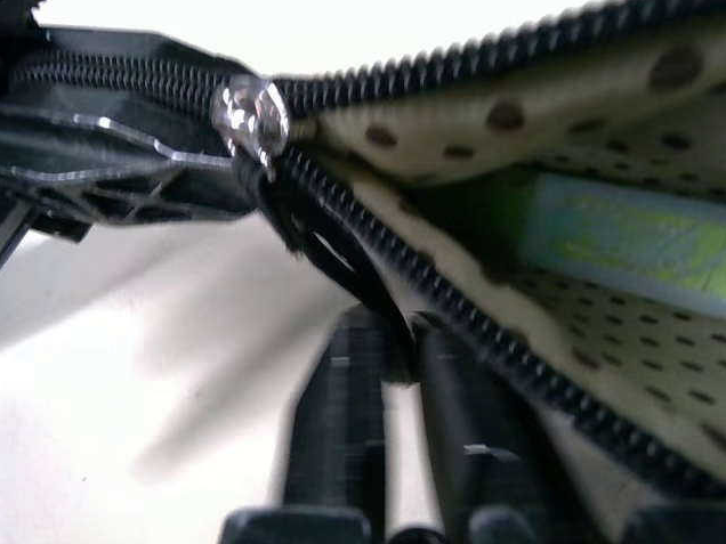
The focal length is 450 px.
Prompt: So is the silver slider at (250, 116) further from the camera than 0.09 m, would you say? True or false?
Response: false

Prompt: i need the depth for point (175, 41)
Response: 0.078 m

Prompt: Which object lies further away from the lens, point (81, 51) or point (212, 329)?
Response: point (212, 329)

Prompt: Depth reading at point (148, 500)?
Response: 0.133 m

Prompt: What's the depth to point (311, 171)?
Response: 0.066 m

